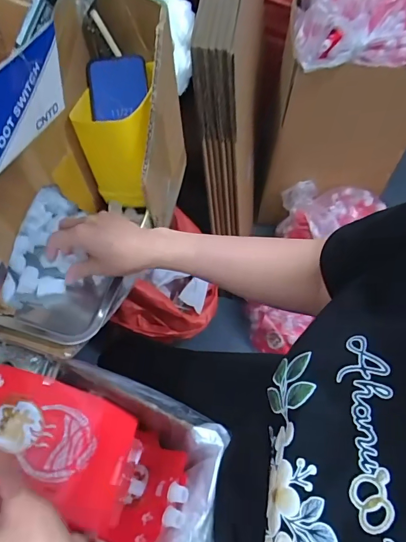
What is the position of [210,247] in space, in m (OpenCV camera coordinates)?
(0.007, -0.024, 0.460)

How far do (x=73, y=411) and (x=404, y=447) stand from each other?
0.29 metres

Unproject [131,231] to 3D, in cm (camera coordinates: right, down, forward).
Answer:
(-8.2, -4.3, 45.5)

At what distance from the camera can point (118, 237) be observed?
442 mm

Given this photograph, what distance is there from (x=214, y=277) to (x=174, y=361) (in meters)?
0.24

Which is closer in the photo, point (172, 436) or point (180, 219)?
point (172, 436)

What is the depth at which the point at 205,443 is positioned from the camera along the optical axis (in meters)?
0.51

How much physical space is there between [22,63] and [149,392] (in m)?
0.41

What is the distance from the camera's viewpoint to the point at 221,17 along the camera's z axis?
3.702 ft

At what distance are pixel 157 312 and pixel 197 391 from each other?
40.6 centimetres

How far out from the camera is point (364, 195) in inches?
50.78

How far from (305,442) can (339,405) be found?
1.32 inches

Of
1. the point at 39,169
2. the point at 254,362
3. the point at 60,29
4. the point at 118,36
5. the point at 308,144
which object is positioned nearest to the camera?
the point at 39,169

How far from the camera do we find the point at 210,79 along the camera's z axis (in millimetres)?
776

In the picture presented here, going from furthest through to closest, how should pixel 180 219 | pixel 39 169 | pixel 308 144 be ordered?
1. pixel 308 144
2. pixel 180 219
3. pixel 39 169

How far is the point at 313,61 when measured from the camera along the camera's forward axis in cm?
108.3

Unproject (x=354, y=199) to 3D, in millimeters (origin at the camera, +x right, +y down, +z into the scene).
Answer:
(451, -203, 1278)

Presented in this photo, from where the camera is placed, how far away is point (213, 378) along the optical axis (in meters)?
0.64

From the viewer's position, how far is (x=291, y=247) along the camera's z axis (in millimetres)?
460

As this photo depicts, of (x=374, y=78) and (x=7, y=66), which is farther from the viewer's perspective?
(x=374, y=78)

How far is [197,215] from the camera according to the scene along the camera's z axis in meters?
1.44

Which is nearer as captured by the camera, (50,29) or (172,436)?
(50,29)
